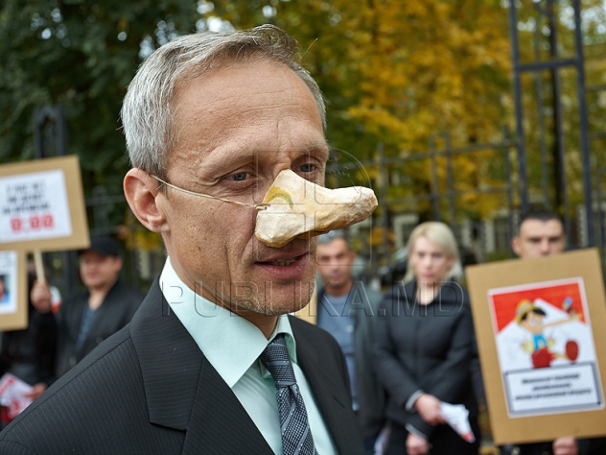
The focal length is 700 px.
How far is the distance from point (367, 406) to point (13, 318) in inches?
118

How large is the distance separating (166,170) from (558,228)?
3.46m

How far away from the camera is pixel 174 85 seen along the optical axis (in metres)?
1.51

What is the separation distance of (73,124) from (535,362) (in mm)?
8696

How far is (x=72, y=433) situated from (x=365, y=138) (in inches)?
401

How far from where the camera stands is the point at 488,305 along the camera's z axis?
3954 mm

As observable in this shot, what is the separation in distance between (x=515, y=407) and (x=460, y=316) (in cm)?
73

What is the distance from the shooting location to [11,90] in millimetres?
10924

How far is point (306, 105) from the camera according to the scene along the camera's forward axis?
159 cm

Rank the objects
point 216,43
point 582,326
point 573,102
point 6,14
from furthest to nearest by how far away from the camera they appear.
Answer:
point 573,102 > point 6,14 > point 582,326 > point 216,43

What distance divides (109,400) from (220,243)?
0.39m

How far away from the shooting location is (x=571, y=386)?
3.75 metres

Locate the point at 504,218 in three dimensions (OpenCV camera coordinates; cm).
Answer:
(563, -25, 1942)

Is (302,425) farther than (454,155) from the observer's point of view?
No

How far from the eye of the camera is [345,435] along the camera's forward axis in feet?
5.99

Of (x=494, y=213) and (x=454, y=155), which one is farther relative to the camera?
(x=494, y=213)

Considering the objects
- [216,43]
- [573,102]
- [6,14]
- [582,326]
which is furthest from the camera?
[573,102]

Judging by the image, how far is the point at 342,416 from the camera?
1888 mm

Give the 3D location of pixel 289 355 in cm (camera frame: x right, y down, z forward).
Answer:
(-4, 33, 178)

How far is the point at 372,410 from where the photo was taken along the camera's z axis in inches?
185

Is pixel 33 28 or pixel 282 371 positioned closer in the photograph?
pixel 282 371

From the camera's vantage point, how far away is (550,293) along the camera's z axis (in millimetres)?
3854

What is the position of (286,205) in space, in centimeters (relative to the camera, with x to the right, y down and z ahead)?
(-3, -4, 144)
